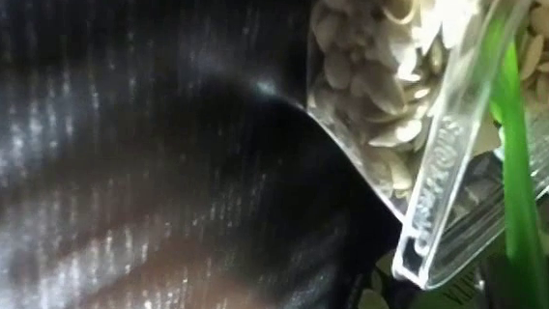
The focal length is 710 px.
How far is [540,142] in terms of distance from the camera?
0.867 feet

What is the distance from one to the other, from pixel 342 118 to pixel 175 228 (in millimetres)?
64

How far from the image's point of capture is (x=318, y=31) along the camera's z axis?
208 millimetres

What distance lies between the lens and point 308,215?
0.966 ft

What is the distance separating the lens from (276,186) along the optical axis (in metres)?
0.262

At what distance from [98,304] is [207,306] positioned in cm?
5.9

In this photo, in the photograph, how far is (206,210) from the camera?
238mm

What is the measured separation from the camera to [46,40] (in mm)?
160

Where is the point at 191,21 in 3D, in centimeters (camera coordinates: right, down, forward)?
(-1.9, -3.2, 18.4)

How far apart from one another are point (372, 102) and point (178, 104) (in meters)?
0.052

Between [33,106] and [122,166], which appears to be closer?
[33,106]

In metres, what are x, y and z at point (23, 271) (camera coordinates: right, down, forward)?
(-0.064, 0.031, 0.196)

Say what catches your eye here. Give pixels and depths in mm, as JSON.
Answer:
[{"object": "container", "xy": [427, 216], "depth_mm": 202}, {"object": "green spoon", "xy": [520, 182], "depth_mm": 162}]

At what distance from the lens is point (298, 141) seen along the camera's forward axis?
0.831ft

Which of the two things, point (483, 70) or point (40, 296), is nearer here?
point (483, 70)

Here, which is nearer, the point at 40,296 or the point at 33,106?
the point at 33,106

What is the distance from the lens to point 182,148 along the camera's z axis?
211 millimetres

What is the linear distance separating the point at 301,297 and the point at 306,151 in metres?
0.104
